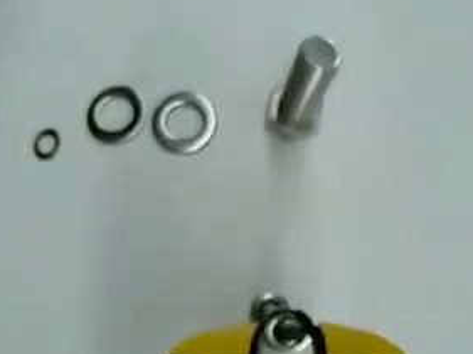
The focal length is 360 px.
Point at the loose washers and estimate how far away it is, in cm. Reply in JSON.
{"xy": [184, 122], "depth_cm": 19.1}
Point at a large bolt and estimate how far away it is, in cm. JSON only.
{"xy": [302, 86], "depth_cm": 15.2}
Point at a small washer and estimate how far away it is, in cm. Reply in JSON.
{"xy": [285, 332], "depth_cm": 11.7}
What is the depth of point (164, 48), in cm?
20.1
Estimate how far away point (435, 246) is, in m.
0.19
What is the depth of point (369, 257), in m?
0.18
